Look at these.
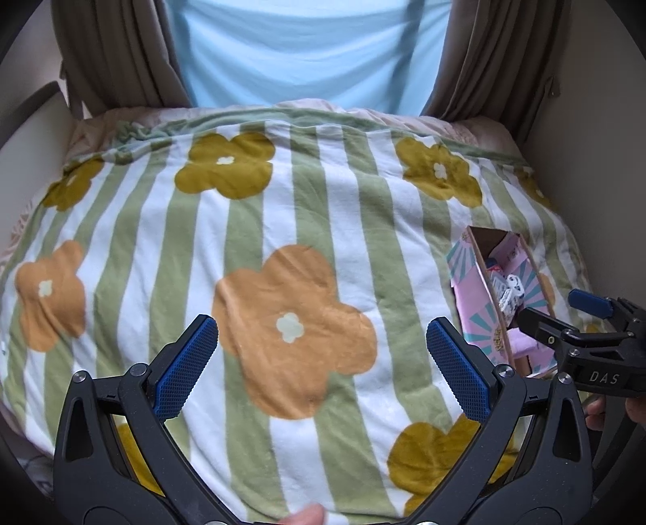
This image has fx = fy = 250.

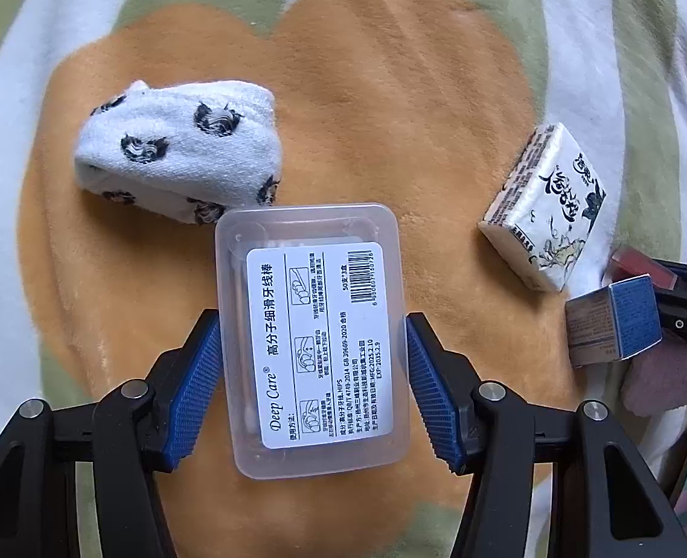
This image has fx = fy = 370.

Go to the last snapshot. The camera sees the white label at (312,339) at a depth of 11 cm.
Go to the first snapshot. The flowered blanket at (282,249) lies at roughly 46 cm from the camera.
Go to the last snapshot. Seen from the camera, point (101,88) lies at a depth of 11 cm.
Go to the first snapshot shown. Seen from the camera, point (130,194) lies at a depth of 48 cm.
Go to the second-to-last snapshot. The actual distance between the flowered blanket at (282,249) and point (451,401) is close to 41 cm.
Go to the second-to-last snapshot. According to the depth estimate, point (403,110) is 101 cm from the camera.
